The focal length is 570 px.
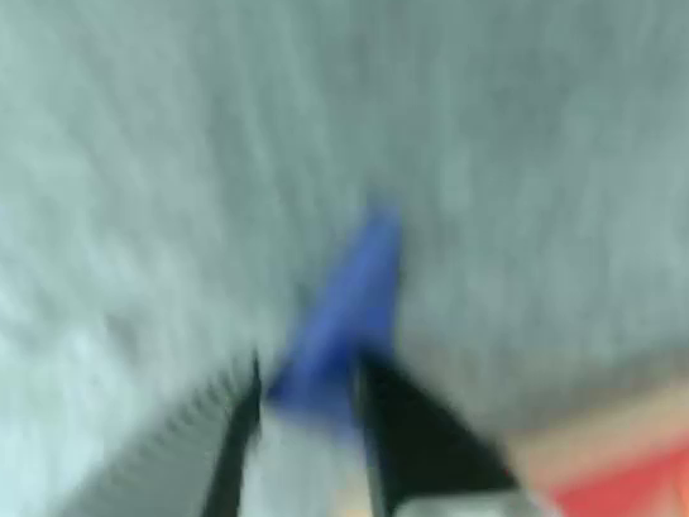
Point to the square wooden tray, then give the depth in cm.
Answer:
(630,425), 12.4 cm

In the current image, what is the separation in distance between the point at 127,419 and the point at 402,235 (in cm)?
7.5

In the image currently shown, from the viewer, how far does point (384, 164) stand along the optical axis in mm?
100

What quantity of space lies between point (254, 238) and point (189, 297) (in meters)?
0.02

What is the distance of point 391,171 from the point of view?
0.332 ft

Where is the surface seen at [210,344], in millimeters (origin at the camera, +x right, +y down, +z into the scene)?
(-28, 18, 118)

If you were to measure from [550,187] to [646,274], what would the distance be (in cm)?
3.0

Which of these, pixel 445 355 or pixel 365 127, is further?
pixel 445 355

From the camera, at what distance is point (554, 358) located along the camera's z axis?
0.410 feet

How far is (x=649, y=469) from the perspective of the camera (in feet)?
0.43

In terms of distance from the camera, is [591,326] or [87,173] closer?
[87,173]

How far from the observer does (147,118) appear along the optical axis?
9.3 cm

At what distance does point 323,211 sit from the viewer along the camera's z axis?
0.342 ft

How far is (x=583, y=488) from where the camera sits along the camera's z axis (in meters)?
0.14

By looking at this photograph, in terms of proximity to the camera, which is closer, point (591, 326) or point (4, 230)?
point (4, 230)

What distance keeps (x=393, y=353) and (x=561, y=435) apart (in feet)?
0.14

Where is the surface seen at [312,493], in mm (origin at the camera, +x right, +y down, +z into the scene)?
(-8, 59, 143)

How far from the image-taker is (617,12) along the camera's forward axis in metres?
0.09
